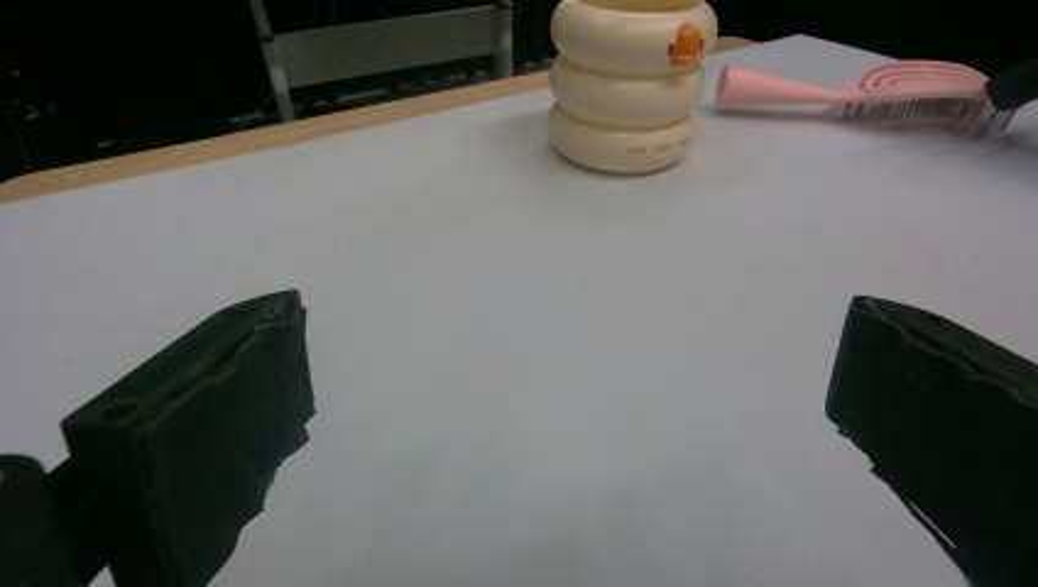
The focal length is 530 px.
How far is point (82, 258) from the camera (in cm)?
28.5
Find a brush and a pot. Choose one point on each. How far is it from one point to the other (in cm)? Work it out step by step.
Brush: pixel (867, 96), depth ≈ 41.5 cm
Pot: pixel (630, 84), depth ≈ 31.8 cm
Difference across the image ≈ 21.0 cm
Depth difference = 41.5 - 31.8 = 9.7 cm
Total distance = √(difference across the image² + depth difference²) = √(21.0² + 9.7²) = 23.1 cm
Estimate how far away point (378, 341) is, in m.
0.238
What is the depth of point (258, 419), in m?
0.072
